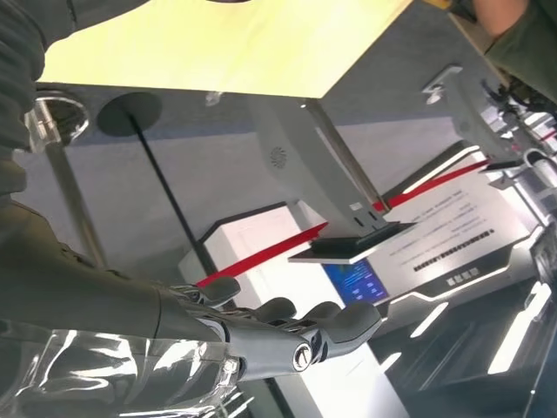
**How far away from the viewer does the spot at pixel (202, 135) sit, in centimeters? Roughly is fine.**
224

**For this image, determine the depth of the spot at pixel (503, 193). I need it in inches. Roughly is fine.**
226

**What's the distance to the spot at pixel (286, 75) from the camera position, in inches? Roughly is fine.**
25

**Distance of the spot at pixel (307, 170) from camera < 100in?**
Yes

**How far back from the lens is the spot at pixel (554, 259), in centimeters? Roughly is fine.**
477

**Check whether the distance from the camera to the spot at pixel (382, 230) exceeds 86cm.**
Yes

